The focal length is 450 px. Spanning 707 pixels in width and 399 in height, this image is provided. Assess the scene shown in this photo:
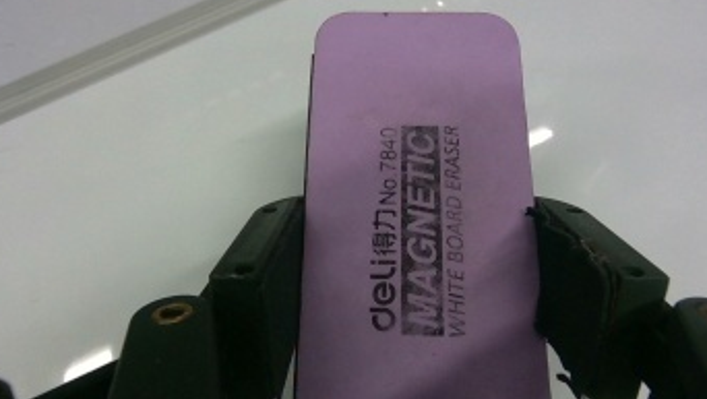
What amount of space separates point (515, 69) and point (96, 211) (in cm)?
14.6

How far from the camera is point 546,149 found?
158 millimetres

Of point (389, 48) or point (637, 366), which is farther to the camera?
point (389, 48)

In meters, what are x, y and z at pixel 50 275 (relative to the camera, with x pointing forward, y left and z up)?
(0.154, 0.102, -0.026)

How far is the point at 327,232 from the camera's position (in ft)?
0.287

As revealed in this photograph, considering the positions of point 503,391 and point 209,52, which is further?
point 209,52

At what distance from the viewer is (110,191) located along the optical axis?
0.543 ft

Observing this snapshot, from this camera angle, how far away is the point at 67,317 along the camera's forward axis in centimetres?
14.7

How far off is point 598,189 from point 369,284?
107 millimetres

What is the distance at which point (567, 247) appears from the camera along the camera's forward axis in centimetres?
7.5

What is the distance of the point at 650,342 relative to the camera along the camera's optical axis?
0.063 metres

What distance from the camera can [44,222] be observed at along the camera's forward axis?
0.163 meters

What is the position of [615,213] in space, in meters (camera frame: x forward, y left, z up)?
(0.146, -0.088, -0.005)

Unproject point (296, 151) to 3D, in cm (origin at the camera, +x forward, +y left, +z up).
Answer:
(16.6, 2.0, 1.7)

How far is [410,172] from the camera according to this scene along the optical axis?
0.090 m

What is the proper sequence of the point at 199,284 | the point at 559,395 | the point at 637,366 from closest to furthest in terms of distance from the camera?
the point at 637,366 < the point at 559,395 < the point at 199,284

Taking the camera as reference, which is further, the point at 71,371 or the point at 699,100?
the point at 699,100

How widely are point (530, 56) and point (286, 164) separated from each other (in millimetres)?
104

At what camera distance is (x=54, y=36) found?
8.37 inches

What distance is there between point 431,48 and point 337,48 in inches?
0.81

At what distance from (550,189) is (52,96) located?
0.640ft

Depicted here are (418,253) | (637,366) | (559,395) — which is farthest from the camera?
(559,395)

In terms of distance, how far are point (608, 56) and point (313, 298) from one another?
0.519 ft
